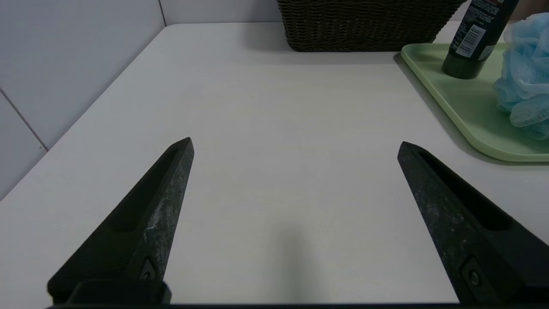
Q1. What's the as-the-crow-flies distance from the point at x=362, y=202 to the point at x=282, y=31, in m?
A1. 0.420 m

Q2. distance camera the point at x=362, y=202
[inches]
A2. 8.8 in

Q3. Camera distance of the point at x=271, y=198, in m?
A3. 0.229 m

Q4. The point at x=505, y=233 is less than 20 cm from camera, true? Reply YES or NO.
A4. YES

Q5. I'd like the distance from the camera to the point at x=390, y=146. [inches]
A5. 10.8 in

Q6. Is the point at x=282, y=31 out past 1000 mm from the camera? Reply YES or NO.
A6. NO

